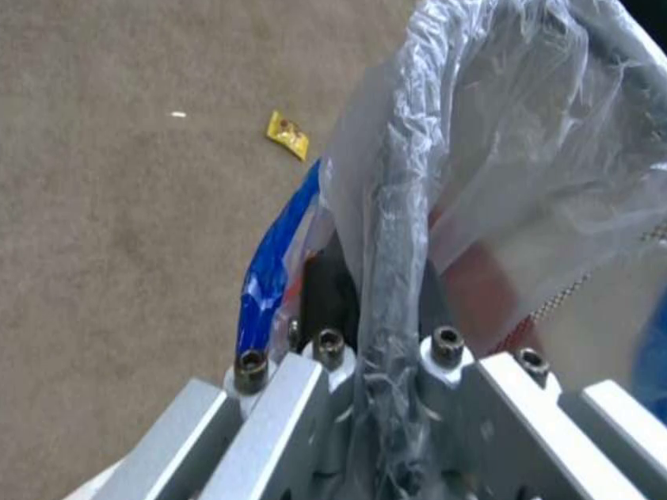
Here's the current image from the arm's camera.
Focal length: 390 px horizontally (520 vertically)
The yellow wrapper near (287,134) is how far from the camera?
0.736 m

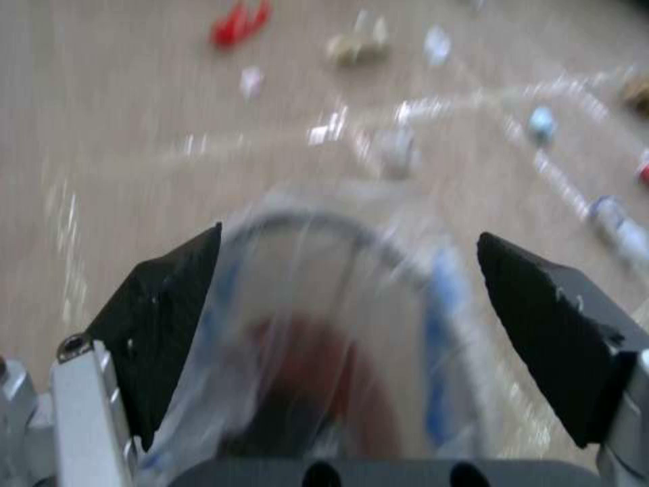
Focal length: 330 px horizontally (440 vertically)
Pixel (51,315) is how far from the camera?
0.422 m

